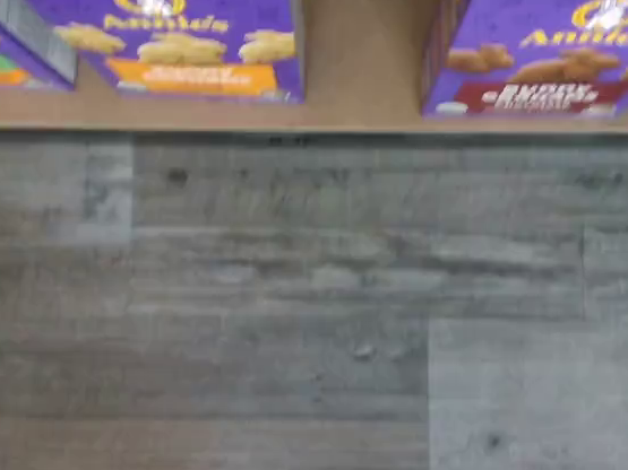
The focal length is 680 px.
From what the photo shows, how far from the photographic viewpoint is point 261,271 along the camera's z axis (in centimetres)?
56.4

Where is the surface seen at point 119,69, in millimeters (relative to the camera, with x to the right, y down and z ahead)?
(-126, -107, 445)

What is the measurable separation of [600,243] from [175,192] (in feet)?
1.154

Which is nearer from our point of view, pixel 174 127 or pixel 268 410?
pixel 174 127

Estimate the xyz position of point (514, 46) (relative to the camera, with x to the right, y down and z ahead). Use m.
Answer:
(0.107, -0.101, 0.371)

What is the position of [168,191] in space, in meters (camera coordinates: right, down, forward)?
(-0.123, -0.037, 0.573)

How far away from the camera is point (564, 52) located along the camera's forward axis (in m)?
0.377

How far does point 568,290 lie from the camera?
556 mm

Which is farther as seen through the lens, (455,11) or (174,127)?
(174,127)

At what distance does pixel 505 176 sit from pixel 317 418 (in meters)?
0.252

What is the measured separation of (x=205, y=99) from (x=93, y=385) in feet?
0.819

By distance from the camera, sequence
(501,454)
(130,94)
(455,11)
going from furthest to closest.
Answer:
1. (501,454)
2. (130,94)
3. (455,11)

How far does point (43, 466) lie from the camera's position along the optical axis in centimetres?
54.9

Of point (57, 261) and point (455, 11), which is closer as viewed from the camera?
point (455, 11)

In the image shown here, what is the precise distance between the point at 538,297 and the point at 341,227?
0.557 ft

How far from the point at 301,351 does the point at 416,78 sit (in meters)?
0.233

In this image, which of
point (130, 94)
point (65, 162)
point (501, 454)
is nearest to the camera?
point (130, 94)

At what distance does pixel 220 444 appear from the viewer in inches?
21.59

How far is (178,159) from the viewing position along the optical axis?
57.6 cm

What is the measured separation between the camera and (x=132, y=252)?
1.863 ft

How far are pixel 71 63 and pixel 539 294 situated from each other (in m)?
0.403

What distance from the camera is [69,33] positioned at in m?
0.388

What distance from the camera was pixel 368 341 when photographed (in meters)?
0.555
